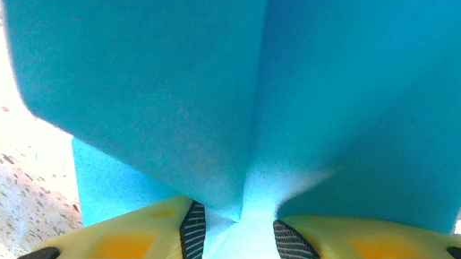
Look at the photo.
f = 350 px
To line the hand up with the paper at <139, 24>, how far left or right, and how far up or down, in m?
Move the gripper 0.024 m to the left and 0.050 m up.
